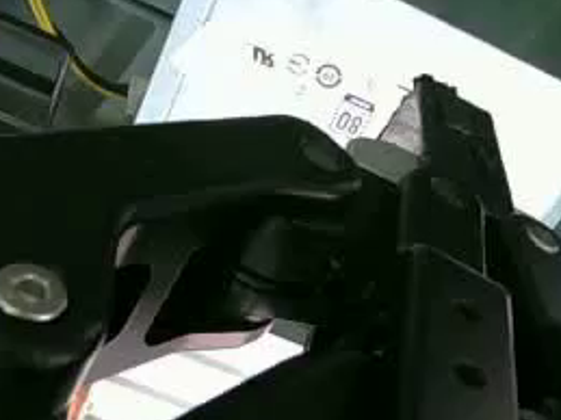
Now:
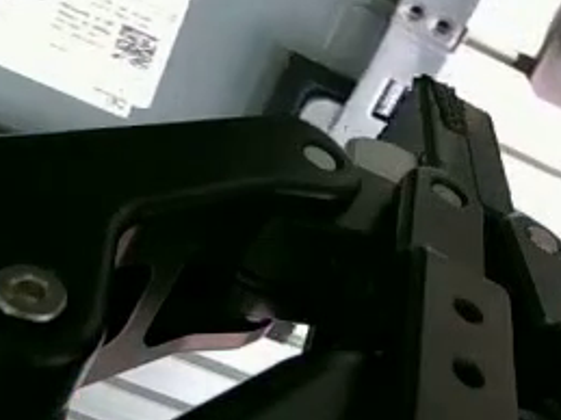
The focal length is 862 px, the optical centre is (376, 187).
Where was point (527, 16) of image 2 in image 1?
out of view
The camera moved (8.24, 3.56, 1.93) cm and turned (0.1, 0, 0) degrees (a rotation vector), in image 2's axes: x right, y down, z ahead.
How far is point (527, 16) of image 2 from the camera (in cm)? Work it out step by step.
Match in image 1: out of view, so can't triangulate
Depth by eye ≈ 37.2 cm
